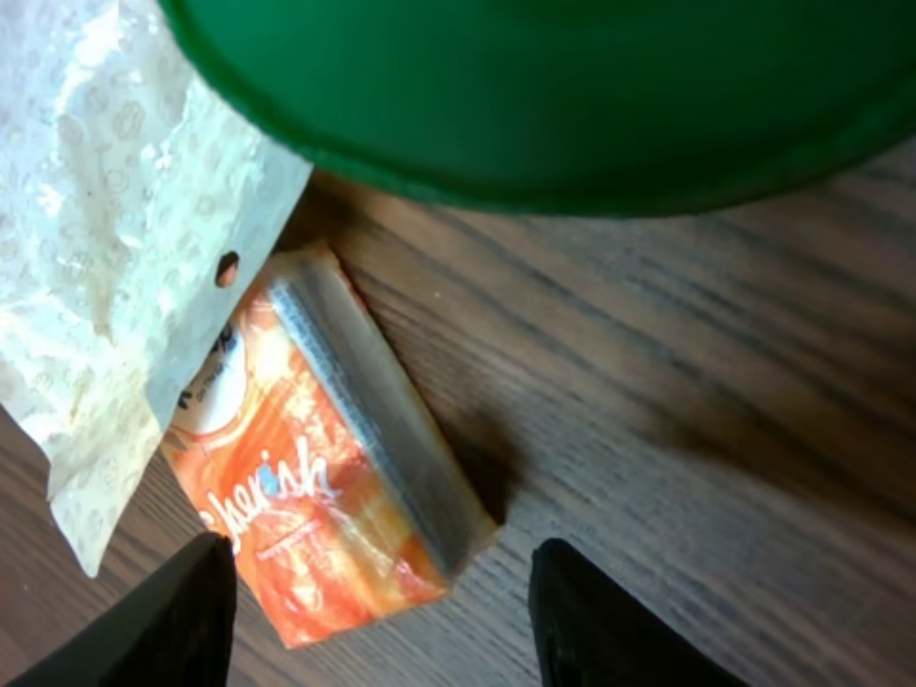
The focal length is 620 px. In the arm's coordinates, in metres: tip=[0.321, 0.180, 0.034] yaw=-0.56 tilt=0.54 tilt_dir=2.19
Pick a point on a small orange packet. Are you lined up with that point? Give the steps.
Small orange packet: pixel (327, 476)
Going straight down, the gripper lands at: (486, 464)
Gap right in the picture ≈ -0.022 m
Gap up in the picture ≈ 0.004 m
Picture right, in the arm's axes = (cos(yaw), sin(yaw)) = (cos(-0.56), sin(-0.56)) = (0.847, -0.531)
Picture up, in the arm's axes = (-sin(yaw), cos(yaw)) = (0.531, 0.847)
Move = gap right × picture right + gap up × picture up = -0.022 × (0.847, -0.531) + 0.004 × (0.531, 0.847) = (-0.017, 0.015) m
New position = tip + move = (0.321, 0.180) + (-0.017, 0.015) = (0.304, 0.195) m
Length of the move = √((-0.017)² + 0.015²) = 0.023 m
Lined up (within 0.02 m)? 0.023 ≥ 0.02, so no
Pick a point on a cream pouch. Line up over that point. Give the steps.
Cream pouch: pixel (33, 228)
Going straight down, the gripper lands at: (486, 464)
Gap right in the picture ≈ -0.107 m
Gap up in the picture ≈ 0.048 m
Picture right, in the arm's axes = (cos(yaw), sin(yaw)) = (cos(-0.56), sin(-0.56)) = (0.847, -0.531)
Picture up, in the arm's axes = (-sin(yaw), cos(yaw)) = (0.531, 0.847)
Move = gap right × picture right + gap up × picture up = -0.107 × (0.847, -0.531) + 0.048 × (0.531, 0.847) = (-0.065, 0.097) m
New position = tip + move = (0.321, 0.180) + (-0.065, 0.097) = (0.256, 0.277) m
Length of the move = √((-0.065)² + 0.097²) = 0.117 m
Already lined up (within 0.02 m)? 0.117 ≥ 0.02, so no
